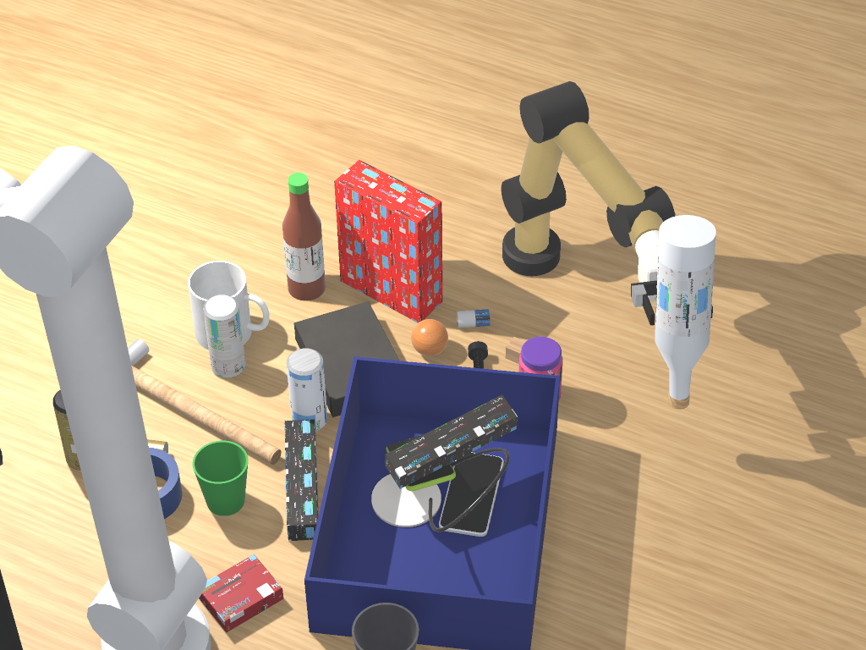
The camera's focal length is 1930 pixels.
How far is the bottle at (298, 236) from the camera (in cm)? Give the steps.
Real size ≈ 6.0 cm
Opposite edges: (283, 238), (322, 235)
Size in pixels = √((322 − 283)² + (238 − 235)²) = 39 px
Distance = focal length × real size ÷ size in pixels = 1930 × 6.0 ÷ 39 = 296.9 cm
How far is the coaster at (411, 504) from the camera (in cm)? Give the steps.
Real size ≈ 9.8 cm
Opposite edges: (371, 495), (437, 510)
Size in pixels = √((437 − 371)² + (510 − 495)²) = 68 px
Distance = focal length × real size ÷ size in pixels = 1930 × 9.8 ÷ 68 = 278.1 cm
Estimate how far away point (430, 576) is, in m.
2.680
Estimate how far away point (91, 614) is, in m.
2.486
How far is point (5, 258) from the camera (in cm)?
202.2
